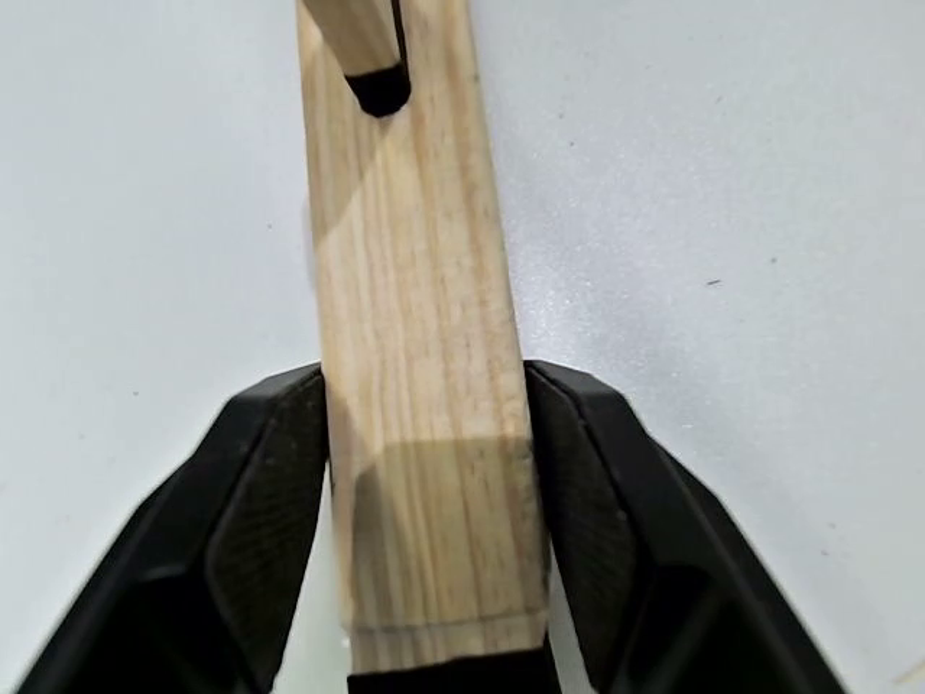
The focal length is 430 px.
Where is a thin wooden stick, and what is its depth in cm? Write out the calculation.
Location: (438, 521)
Edges: (405, 109), (450, 658)
Apparent size = sqrt((450 - 405)^2 + (658 - 109)^2) = 551 px
Physical size: about 11.0 cm
Depth = focal length * physical size / apparent size = 430 * 11.0 / 551 = 8.6 cm
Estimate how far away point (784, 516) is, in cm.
9.3
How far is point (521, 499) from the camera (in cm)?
8.0
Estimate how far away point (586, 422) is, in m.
0.066
